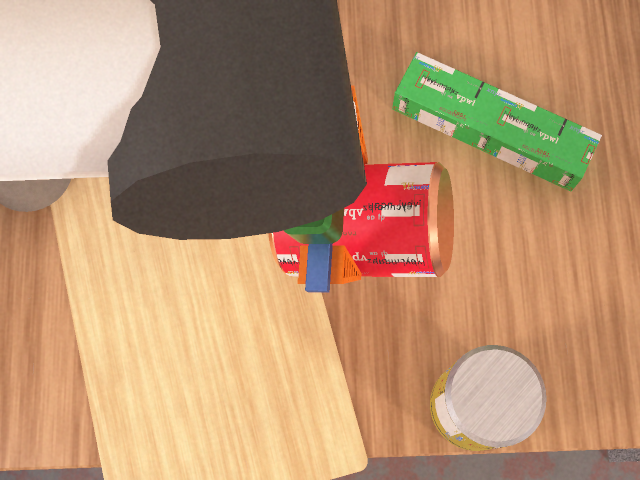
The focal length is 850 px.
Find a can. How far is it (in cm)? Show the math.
Location: (488, 399)
Opposite edges: (453, 365), (525, 437)
Apparent size = √((525 - 453)² + (437 - 365)²) = 102 px
Physical size ≈ 7.2 cm
Depth = focal length · physical size / apparent size = 850 · 7.2 / 102 = 60.0 cm
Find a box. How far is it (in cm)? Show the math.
Location: (495, 122)
Opposite edges: (402, 78), (588, 164)
Apparent size = √((588 - 402)² + (164 - 78)²) = 205 px
Physical size ≈ 18.0 cm
Depth = focal length · physical size / apparent size = 850 · 18.0 / 205 = 74.6 cm
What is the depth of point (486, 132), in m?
0.751
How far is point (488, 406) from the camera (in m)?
0.618
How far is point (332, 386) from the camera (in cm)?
73.0
